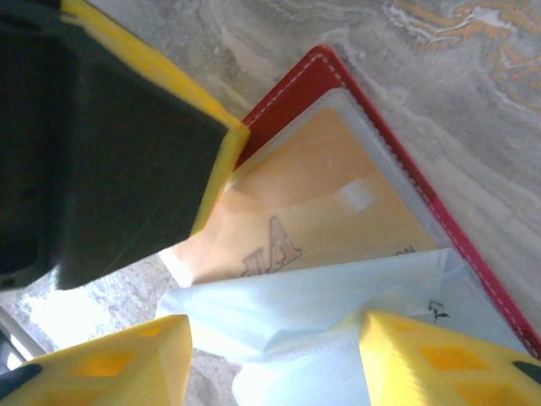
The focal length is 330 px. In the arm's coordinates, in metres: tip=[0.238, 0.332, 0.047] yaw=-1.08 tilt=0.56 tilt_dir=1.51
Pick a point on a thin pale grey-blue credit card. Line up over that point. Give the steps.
Thin pale grey-blue credit card: pixel (338, 288)
Spot straight below the gripper: (307, 295)
Gap right in the image: about 0.012 m
Gap up in the image: about 0.005 m
Image right, in the arm's axes = (cos(yaw), sin(yaw)) = (cos(-1.08), sin(-1.08)) = (0.471, -0.882)
Image up, in the arm's axes = (-sin(yaw), cos(yaw)) = (0.882, 0.471)
Move = gap right * image right + gap up * image up = 0.012 * (0.471, -0.882) + 0.005 * (0.882, 0.471) = (0.010, -0.008) m
Goal = tip + move = (0.238, 0.332) + (0.010, -0.008) = (0.248, 0.324) m
Length of the move = sqrt(0.010^2 + (-0.008)^2) = 0.013 m
Lined up already (within 0.02 m)? 0.013 < 0.02, so yes
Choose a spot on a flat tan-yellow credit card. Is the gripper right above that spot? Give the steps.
Flat tan-yellow credit card: pixel (313, 194)
Spot straight below the gripper: (307, 295)
Gap right in the image: about 0.001 m
Gap up in the image: about 0.034 m
Image right, in the arm's axes = (cos(yaw), sin(yaw)) = (cos(-1.08), sin(-1.08)) = (0.471, -0.882)
Image up, in the arm's axes = (-sin(yaw), cos(yaw)) = (0.882, 0.471)
Move = gap right * image right + gap up * image up = 0.001 * (0.471, -0.882) + 0.034 * (0.882, 0.471) = (0.030, 0.015) m
Goal = tip + move = (0.238, 0.332) + (0.030, 0.015) = (0.268, 0.347) m
Length of the move = sqrt(0.030^2 + 0.015^2) = 0.034 m
Lined up (within 0.02 m)? 0.034 >= 0.02, so no
